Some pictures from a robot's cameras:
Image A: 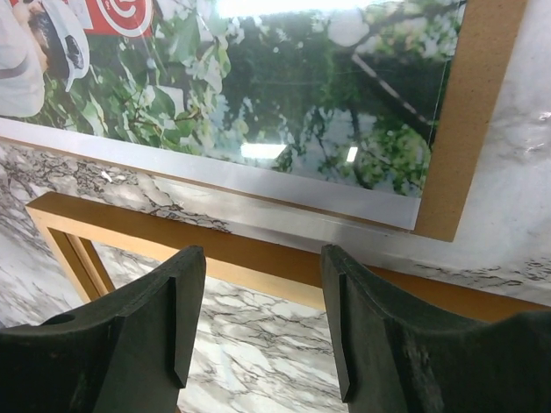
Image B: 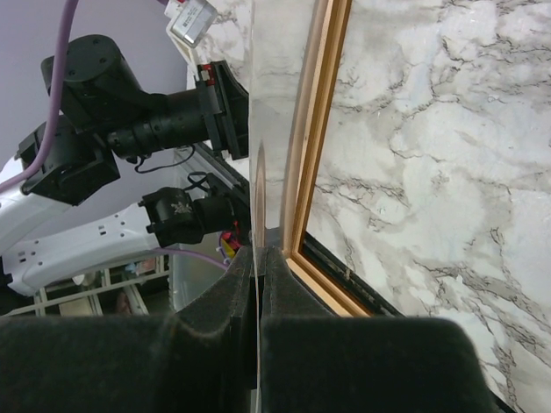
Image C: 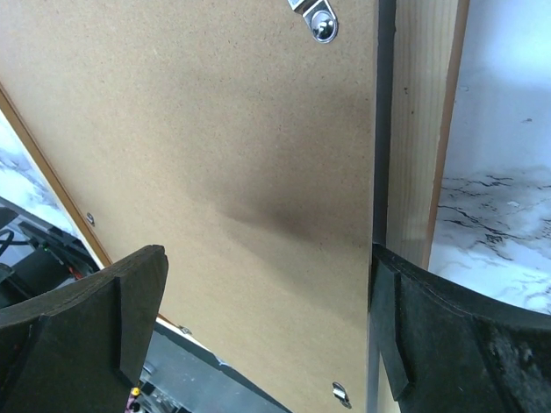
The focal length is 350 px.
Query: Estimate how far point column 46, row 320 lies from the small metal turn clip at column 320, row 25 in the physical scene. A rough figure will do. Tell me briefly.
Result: Straight line: 4 inches.
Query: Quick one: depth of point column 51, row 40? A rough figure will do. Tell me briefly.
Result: Maybe 7 inches.
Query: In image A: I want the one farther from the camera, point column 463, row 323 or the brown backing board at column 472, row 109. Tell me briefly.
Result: The brown backing board at column 472, row 109.
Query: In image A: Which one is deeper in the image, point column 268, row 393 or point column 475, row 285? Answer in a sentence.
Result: Point column 268, row 393 sits farther back.
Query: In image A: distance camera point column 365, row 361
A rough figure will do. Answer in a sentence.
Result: I'd say 3 inches.
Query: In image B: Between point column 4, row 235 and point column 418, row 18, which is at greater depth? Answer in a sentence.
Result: My answer is point column 4, row 235.
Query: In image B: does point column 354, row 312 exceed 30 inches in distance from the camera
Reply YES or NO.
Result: NO
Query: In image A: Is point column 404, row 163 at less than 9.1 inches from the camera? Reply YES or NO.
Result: YES
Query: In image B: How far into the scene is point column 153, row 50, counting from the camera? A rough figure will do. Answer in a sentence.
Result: It's 27 inches away.
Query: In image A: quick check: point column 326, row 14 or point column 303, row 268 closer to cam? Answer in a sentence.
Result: It's point column 326, row 14.
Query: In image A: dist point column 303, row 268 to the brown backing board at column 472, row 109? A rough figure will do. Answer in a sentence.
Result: The distance is about 4 inches.
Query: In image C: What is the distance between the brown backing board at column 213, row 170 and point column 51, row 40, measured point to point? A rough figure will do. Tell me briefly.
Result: Around 5 inches, point to point.
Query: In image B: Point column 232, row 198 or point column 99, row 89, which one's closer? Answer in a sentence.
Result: That's point column 99, row 89.
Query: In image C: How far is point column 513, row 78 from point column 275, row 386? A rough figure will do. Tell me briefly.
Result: Around 11 inches, point to point.
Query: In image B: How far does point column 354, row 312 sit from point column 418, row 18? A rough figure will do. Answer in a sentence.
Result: I'd say 12 inches.
